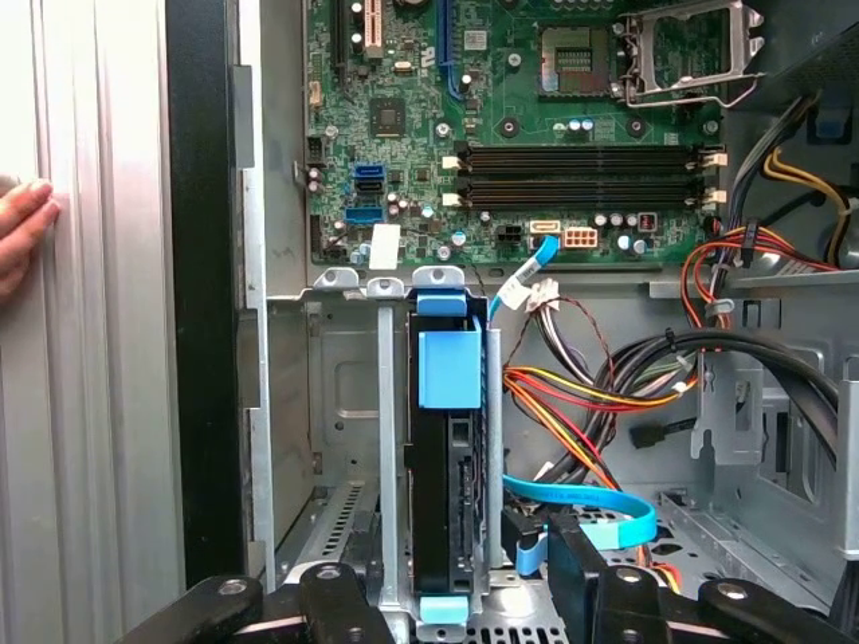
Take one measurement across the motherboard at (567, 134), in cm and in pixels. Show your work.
Actual size: about 24.2 cm
Edges: (308, 134), (718, 134)
Size in pixels = 718 - 308 = 410 px
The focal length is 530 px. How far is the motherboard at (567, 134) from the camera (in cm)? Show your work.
Distance from the camera = focal length * actual size / size in pixels = 530 * 24.2 / 410 = 31.3 cm
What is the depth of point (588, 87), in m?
0.31
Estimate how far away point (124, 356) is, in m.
0.34
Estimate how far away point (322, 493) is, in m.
0.33
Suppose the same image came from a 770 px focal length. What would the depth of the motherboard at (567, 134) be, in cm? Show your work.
Distance from the camera = focal length * actual size / size in pixels = 770 * 24.2 / 410 = 45.4 cm
